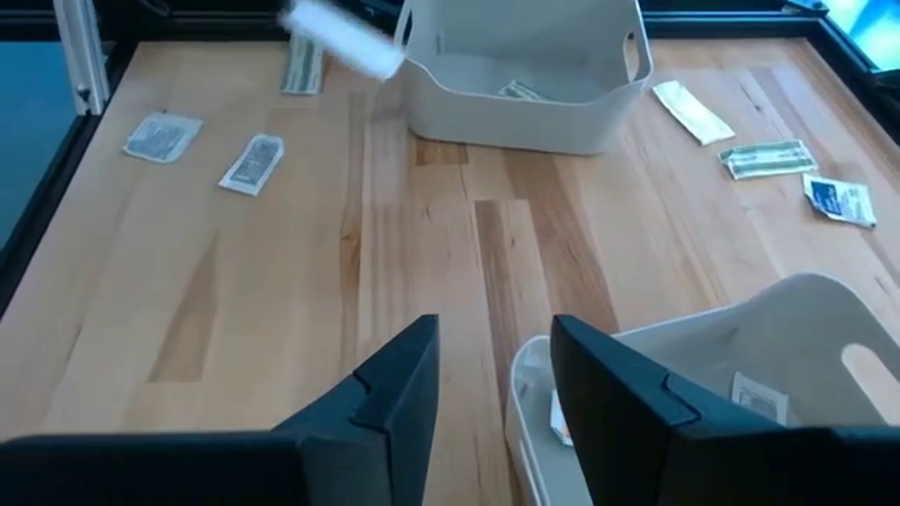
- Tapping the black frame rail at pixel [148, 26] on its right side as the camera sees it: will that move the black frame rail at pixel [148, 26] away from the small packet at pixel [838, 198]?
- yes
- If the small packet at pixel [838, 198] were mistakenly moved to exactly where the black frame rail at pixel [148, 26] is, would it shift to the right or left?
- left
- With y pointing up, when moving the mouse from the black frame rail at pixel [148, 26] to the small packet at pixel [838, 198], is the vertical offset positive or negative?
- negative
